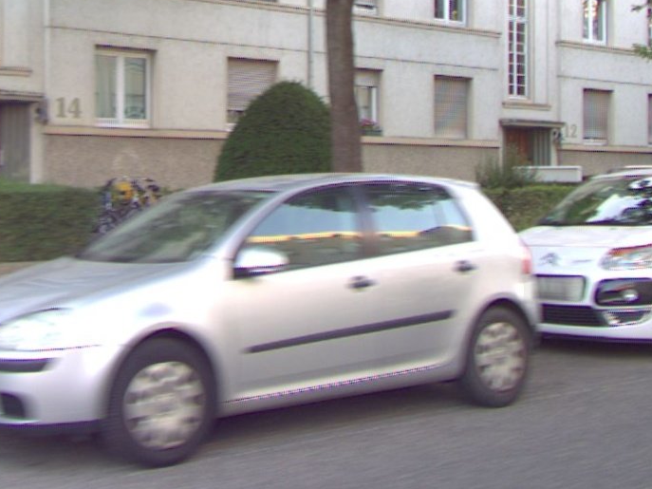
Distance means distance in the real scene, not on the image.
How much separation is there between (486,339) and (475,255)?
515 millimetres

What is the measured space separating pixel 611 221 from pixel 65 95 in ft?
41.5

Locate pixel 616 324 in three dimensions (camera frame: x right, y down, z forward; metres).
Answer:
(2.29, 0.60, 8.56)

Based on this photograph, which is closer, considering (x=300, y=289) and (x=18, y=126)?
(x=300, y=289)

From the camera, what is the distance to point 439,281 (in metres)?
6.21

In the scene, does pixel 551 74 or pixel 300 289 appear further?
pixel 551 74

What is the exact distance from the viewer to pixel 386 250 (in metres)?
5.88

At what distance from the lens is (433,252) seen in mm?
6155

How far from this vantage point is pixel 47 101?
18.4 m

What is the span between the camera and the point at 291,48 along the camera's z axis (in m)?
23.1

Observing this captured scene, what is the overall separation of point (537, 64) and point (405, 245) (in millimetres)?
25428

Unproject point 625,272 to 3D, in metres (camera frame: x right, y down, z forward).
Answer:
(2.38, 0.20, 8.60)

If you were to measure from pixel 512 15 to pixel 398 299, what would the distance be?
25674mm

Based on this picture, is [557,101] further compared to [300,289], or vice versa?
[557,101]

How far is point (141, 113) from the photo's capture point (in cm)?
2030

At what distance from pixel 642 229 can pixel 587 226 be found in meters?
0.42

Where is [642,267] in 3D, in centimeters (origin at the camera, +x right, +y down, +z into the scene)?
(251, 15, 858)

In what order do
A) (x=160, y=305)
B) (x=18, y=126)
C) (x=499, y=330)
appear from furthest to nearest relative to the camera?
(x=18, y=126), (x=499, y=330), (x=160, y=305)

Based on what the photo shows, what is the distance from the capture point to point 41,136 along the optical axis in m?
18.4

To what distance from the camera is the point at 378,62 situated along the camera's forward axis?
25182 mm

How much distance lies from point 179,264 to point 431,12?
23.1 meters

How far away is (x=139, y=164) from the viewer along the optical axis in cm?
2004

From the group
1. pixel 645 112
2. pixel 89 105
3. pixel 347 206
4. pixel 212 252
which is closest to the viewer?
pixel 212 252
